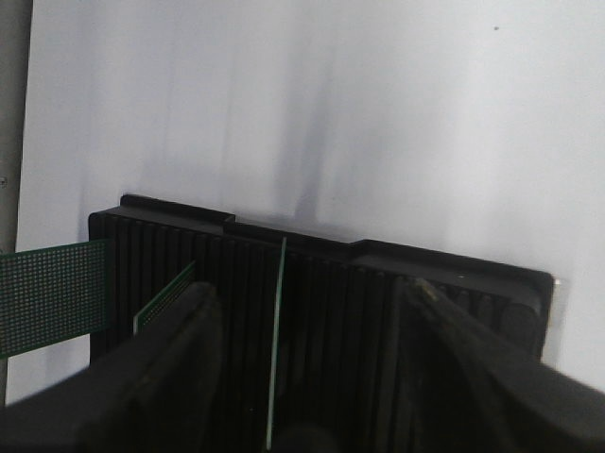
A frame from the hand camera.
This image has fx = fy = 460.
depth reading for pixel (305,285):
0.236 metres.
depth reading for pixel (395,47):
0.250 metres.
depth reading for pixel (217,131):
0.298 metres.
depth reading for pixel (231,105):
0.293 metres.
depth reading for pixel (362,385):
0.228 metres.
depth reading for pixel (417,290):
0.111 metres.
